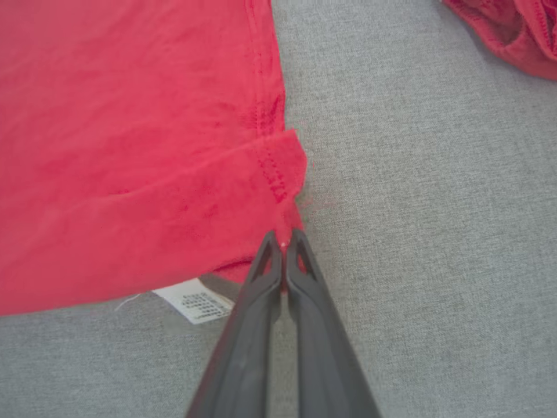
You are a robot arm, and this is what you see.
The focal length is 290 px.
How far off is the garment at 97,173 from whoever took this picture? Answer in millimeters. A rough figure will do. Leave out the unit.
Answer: 169
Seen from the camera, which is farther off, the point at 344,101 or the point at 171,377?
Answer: point at 344,101
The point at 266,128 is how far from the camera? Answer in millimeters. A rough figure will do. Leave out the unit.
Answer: 165
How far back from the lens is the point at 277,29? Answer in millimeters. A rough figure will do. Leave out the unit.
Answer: 195
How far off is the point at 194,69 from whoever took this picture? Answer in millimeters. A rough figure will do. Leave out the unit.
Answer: 185
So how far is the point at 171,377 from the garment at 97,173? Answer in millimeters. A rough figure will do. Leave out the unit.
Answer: 119
